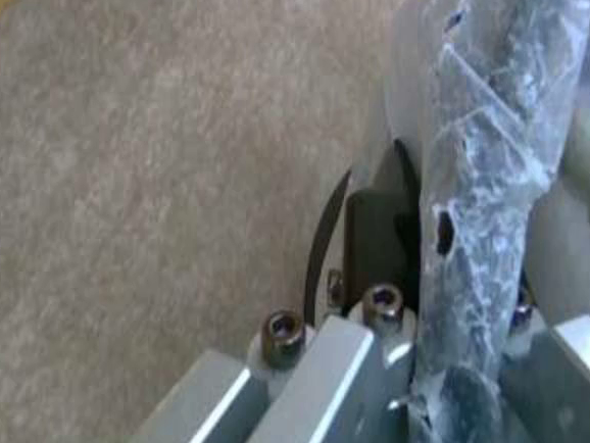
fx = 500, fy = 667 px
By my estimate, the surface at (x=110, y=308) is 38 cm from the camera.
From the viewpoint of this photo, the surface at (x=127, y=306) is 38 cm away.
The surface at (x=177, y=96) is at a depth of 43 cm.
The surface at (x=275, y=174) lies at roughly 42 cm from the camera.
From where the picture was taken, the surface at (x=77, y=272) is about 39 cm away.
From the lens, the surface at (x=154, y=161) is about 41 cm away.
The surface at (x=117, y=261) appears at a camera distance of 39 cm.
